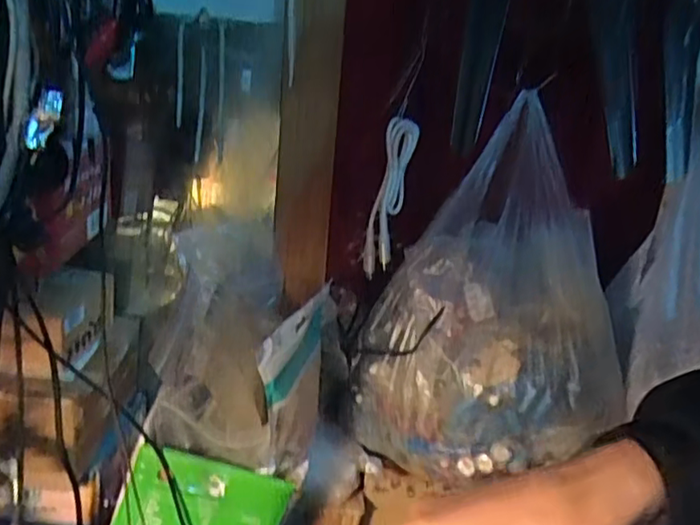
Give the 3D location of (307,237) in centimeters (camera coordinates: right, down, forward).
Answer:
(-4.7, -2.8, 69.0)

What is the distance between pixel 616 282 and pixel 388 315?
22.5 cm

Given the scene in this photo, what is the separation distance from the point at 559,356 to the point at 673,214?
0.610 ft

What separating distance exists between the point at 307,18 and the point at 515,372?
0.35m

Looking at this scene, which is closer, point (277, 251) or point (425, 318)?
point (425, 318)

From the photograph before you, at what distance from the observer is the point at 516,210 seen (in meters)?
0.54

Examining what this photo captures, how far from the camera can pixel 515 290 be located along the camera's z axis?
516 mm

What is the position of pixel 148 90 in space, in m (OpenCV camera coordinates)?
(-0.274, -0.233, 0.853)

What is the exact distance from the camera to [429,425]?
0.51 metres

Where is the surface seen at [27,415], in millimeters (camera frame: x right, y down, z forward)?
(-258, 122, 503)

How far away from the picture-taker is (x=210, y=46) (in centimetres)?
66.3

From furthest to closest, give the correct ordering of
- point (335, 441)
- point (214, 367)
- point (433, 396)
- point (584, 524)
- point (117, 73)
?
1. point (335, 441)
2. point (117, 73)
3. point (433, 396)
4. point (214, 367)
5. point (584, 524)

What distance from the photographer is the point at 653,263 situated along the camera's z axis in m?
0.58

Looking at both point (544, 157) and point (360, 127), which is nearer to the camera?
point (544, 157)

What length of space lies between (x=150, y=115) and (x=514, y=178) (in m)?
0.61

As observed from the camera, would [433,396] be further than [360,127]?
No

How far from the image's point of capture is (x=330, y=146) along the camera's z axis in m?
0.67

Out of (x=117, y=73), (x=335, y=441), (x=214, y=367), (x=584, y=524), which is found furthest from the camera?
(x=335, y=441)

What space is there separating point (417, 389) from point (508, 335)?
88 millimetres

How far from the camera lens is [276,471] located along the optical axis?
0.50 m

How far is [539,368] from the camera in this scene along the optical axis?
49.1 cm

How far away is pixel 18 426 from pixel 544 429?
0.42m

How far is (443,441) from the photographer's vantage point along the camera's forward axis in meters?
0.51
